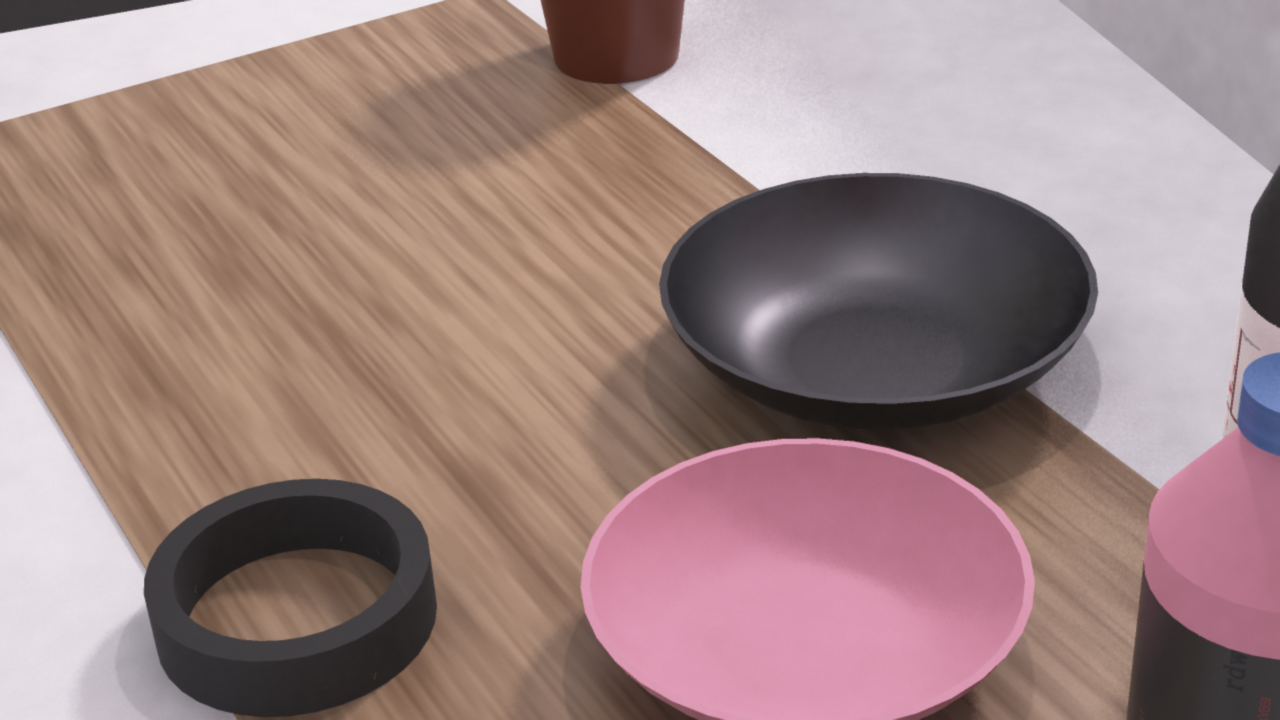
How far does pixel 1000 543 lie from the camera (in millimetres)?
689

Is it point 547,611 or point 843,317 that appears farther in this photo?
point 843,317

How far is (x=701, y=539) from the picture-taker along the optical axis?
28.40 inches

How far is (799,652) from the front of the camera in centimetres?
68.3

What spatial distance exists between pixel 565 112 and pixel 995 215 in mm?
253

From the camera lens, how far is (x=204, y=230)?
941 mm

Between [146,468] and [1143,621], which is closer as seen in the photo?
[1143,621]

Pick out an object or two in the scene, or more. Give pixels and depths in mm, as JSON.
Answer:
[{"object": "bowl", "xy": [807, 584], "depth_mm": 711}]

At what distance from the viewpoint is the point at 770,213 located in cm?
86.6

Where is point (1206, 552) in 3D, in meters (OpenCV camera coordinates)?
(0.147, 0.050, 0.543)

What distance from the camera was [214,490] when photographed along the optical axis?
77.9cm

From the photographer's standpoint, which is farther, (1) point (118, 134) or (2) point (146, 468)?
(1) point (118, 134)

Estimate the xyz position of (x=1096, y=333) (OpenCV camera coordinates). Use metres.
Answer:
(0.183, -0.011, 0.839)

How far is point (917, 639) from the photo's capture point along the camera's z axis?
0.686 m

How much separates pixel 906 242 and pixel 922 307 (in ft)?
0.108

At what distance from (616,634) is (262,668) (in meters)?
0.113

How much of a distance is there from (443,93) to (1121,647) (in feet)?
1.623

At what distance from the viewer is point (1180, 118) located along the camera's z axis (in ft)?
3.234
